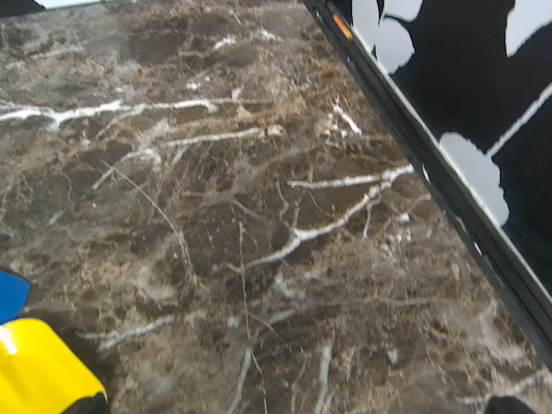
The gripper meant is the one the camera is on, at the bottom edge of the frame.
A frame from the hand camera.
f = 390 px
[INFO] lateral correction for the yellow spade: Left.
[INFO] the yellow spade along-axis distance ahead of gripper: 9.7 cm.
